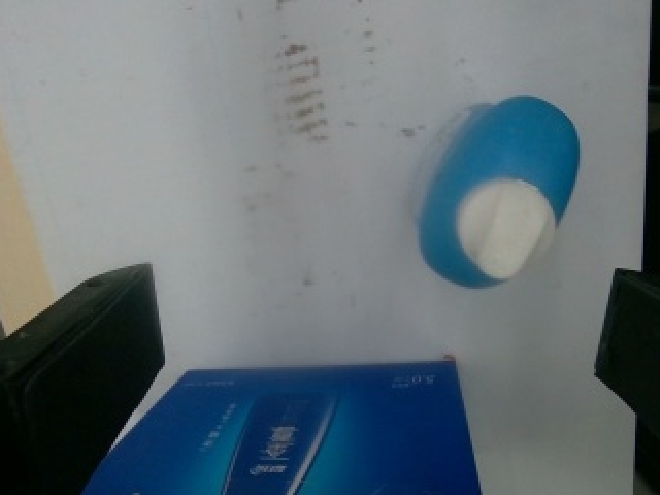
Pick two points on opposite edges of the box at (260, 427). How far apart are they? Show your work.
Actual size ≈ 24.2 cm
Opposite edges: (135, 427), (467, 427)
Size in pixels = 467 - 135 = 332 px
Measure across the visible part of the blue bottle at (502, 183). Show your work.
Actual size ≈ 8.3 cm
Opposite edges: (458, 284), (540, 99)
Size in pixels = √((540 - 458)² + (284 - 99)²) = 202 px
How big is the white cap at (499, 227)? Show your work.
Actual size ≈ 3.2 cm
Opposite edges: (467, 254), (541, 195)
Size in pixels = √((541 - 467)² + (254 - 195)²) = 95 px
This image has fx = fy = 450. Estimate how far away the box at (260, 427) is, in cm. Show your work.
Distance = focal length · actual size / size in pixels = 450 · 24.2 / 332 = 32.8 cm
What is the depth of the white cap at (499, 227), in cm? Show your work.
Distance = focal length · actual size / size in pixels = 450 · 3.2 / 95 = 15.2 cm
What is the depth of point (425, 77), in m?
0.320
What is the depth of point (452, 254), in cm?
17.6
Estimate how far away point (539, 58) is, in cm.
30.7
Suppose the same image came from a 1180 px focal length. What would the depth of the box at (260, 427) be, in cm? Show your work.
Distance = focal length · actual size / size in pixels = 1180 · 24.2 / 332 = 86.0 cm
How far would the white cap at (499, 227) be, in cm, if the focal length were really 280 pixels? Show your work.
Distance = focal length · actual size / size in pixels = 280 · 3.2 / 95 = 9.4 cm
